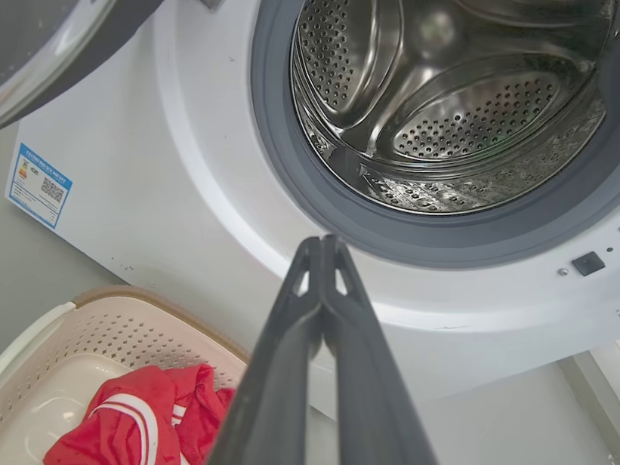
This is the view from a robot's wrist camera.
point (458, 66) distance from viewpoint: 631 millimetres.
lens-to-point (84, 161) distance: 414 millimetres.
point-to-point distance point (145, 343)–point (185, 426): 107 millimetres.
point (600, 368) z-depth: 1581 millimetres.
